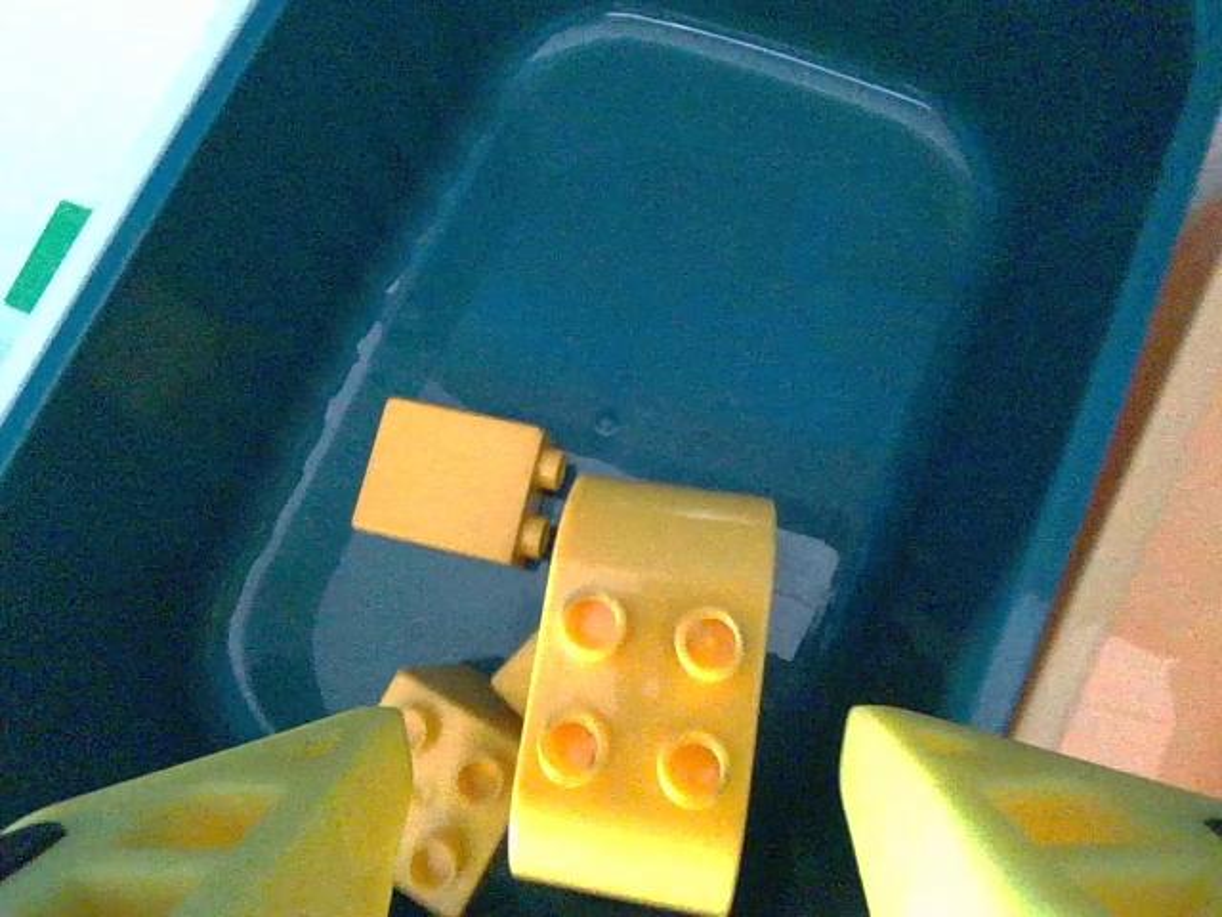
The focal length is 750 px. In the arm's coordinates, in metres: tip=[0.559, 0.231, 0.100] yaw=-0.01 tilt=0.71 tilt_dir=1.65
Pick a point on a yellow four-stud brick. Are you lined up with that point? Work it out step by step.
Yellow four-stud brick: at (642, 698)
Going straight down, the gripper lands at: (631, 734)
Error right in the image ~ 0.002 m
Error up in the image ~ 0.005 m
Image right, in the arm's axes = (cos(yaw), sin(yaw)) = (cos(-0.01), sin(-0.01)) = (1.000, -0.010)
Image up, in the arm's axes = (-sin(yaw), cos(yaw)) = (0.010, 1.000)
Move = error right * image right + error up * image up = 0.002 * (1.000, -0.010) + 0.005 * (0.010, 1.000) = (0.002, 0.005) m
New position = tip + move = (0.559, 0.231) + (0.002, 0.005) = (0.561, 0.236) m
Distance to move = sqrt(0.002**2 + 0.005**2) = 0.005 m
Lined up (within 0.02 m)? 0.005 < 0.02, so yes
